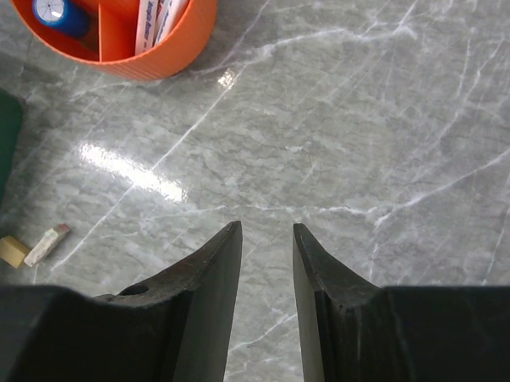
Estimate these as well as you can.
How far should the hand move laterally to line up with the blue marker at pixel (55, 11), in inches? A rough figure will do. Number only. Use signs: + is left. 6
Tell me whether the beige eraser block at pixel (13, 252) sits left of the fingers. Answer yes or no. yes
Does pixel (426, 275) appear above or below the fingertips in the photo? below
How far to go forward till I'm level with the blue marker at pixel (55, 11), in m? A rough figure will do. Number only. 0.17
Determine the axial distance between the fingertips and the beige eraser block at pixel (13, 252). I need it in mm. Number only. 102
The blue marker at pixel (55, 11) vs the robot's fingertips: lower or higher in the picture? higher
